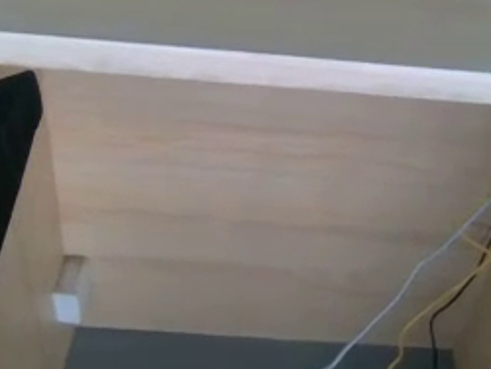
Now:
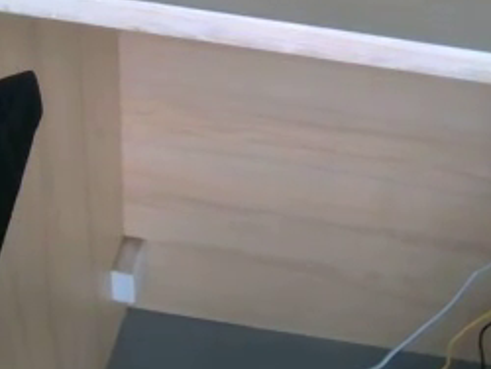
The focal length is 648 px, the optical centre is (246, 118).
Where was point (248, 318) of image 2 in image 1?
[200, 326]
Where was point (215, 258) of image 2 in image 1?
[160, 269]
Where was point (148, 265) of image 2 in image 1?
[92, 283]
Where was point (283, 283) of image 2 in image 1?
[232, 288]
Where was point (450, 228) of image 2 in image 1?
[393, 220]
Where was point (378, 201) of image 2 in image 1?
[319, 199]
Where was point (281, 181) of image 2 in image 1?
[220, 187]
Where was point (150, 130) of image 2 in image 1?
[80, 145]
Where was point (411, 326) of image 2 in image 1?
[362, 319]
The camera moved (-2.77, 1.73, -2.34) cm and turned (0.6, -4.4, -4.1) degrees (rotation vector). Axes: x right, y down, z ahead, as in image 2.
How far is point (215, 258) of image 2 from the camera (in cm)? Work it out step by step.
In image 1: (160, 269)
Lens distortion: small
With the camera's turn undone = (160, 269) rotated by (-0.6, 4.4, 4.1) degrees = (199, 270)
Parallax in x = 199 - 215 = -16 px
Pixels from centre = 199 - 246 = -47 px
Depth = (focal length · move right - pixels from centre · move ahead) / parallax = (648 · (-2.77) - (-47) · (-2.34)) / (-16) = (-1794.96 - 109.98) / (-16) = -1904.94 / (-16) = 119.1 cm
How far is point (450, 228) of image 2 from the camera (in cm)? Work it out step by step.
In image 1: (393, 220)
Lens distortion: small
With the camera's turn undone = (393, 220) rotated by (-0.6, 4.4, 4.1) degrees = (438, 241)
Parallax in y = 241 - 228 = 13 px
Pixels from centre = 241 - 118 = 123 px
Depth = (focal length · move down - pixels from centre · move ahead) / parallax = (648 · 1.73 - 123 · (-2.34)) / 13 = (1121.04 - (-287.82)) / 13 = 1408.86 / 13 = 108.4 cm
